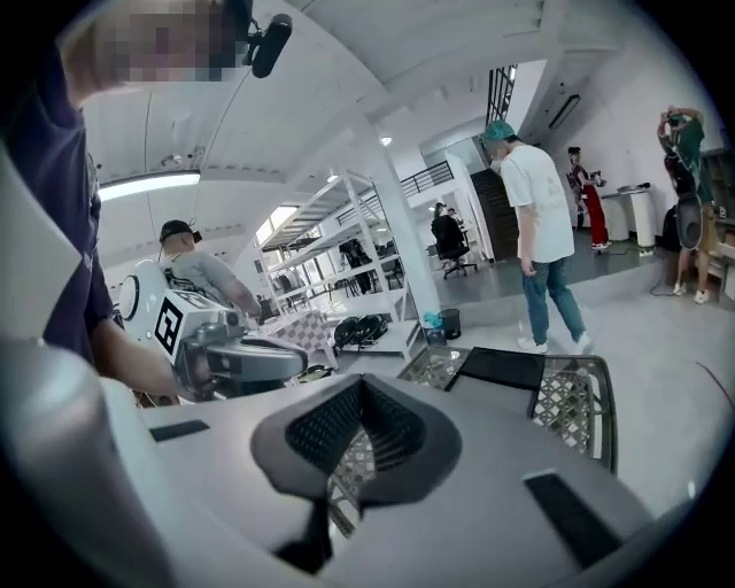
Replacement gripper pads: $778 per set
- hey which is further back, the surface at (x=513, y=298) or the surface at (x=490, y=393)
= surface at (x=513, y=298)
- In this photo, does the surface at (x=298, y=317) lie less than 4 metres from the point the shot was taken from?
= Yes
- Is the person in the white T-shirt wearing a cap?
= Yes, they have a green cap on.
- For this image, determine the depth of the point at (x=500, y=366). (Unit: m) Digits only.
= 0.3
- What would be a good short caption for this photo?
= People in a bright robotics workspace
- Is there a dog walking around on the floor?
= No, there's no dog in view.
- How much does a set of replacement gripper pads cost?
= $778 per set
